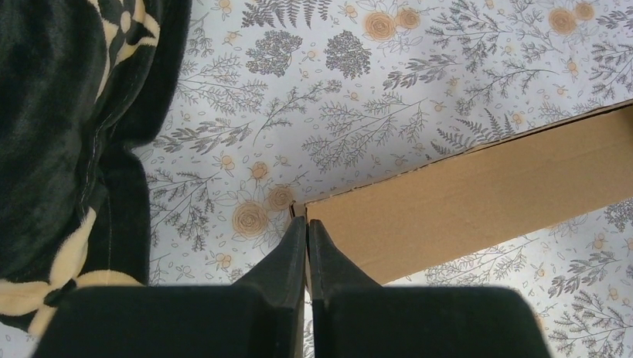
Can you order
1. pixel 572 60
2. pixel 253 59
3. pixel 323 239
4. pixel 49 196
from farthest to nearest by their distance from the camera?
pixel 572 60, pixel 253 59, pixel 49 196, pixel 323 239

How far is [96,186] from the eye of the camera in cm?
33.7

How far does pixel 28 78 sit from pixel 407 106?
1.204 ft

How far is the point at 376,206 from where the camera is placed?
196 millimetres

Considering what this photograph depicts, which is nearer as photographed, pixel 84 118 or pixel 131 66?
pixel 84 118

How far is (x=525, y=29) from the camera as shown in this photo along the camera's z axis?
1.472 ft

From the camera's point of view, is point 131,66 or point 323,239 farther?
point 131,66

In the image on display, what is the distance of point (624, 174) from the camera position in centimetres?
22.0

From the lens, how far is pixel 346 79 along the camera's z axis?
406mm

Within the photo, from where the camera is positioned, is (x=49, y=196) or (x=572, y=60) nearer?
(x=49, y=196)

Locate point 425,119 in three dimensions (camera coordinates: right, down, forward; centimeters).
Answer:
(13.5, -7.3, 41.1)

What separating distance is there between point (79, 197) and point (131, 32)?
0.591 feet

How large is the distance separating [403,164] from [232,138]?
0.668 feet

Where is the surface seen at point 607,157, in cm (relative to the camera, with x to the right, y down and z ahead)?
(19.5, -1.5, 22.1)

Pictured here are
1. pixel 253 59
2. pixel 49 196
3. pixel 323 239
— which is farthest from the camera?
pixel 253 59

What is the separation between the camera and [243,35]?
15.68 inches

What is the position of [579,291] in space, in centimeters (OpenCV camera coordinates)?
(32.3, 13.8, 40.3)

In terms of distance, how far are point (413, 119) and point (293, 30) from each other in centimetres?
18.3

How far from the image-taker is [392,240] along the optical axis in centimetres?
19.4

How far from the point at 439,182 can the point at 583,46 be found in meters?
0.428

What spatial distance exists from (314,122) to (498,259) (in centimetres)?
27.6

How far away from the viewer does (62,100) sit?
27.0cm

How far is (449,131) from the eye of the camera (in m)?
0.413
